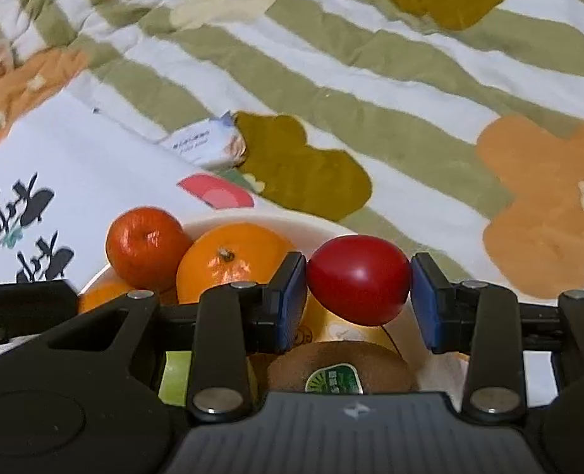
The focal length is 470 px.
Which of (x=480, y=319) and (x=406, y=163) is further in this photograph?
(x=406, y=163)

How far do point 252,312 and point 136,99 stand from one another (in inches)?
26.64

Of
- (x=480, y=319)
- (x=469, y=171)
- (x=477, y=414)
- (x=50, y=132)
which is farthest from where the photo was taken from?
(x=469, y=171)

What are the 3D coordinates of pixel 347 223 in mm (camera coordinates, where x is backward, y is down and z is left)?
(-471, -14, -56)

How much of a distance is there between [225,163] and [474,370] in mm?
516

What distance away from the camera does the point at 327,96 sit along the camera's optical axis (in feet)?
1.976

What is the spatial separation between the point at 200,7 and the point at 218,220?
0.701 metres

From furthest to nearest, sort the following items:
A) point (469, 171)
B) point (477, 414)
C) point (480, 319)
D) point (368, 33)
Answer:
1. point (368, 33)
2. point (469, 171)
3. point (480, 319)
4. point (477, 414)

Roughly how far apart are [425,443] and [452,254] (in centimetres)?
39.8

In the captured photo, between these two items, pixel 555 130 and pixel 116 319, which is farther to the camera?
pixel 555 130

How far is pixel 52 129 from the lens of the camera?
37.8cm

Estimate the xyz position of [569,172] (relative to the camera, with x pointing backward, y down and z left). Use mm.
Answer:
(-432, -60, -290)

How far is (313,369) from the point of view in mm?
176

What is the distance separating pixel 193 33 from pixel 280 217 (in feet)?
2.108

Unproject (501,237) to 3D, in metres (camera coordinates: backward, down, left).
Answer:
(-0.420, 0.005, -0.198)

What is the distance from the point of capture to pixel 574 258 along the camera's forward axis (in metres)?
0.386

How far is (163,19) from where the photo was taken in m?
0.802

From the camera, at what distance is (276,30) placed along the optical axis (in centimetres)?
68.1

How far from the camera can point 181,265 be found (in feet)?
0.696

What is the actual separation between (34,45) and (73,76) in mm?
176

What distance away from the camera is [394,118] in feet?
1.749

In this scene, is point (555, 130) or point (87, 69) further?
point (87, 69)

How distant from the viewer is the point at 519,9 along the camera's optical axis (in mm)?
530
